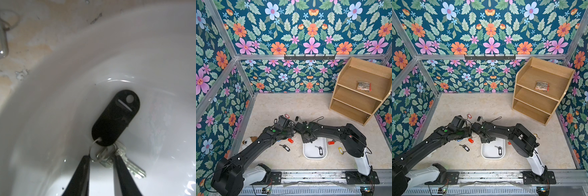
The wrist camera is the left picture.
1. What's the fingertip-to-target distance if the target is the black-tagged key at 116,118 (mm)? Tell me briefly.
I'd put it at 39 mm.
